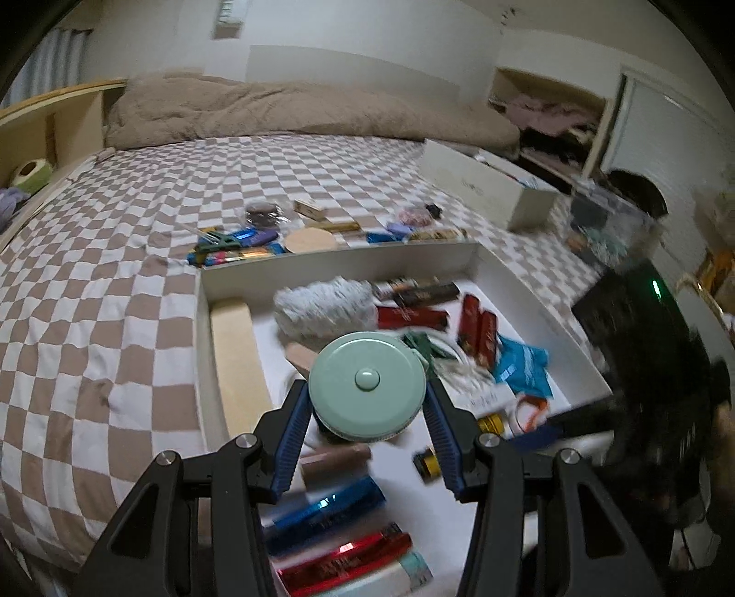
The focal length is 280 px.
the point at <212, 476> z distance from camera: 63 mm
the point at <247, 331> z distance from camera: 210 mm
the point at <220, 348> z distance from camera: 194 mm
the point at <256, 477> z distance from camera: 66 mm
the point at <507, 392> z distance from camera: 206 mm
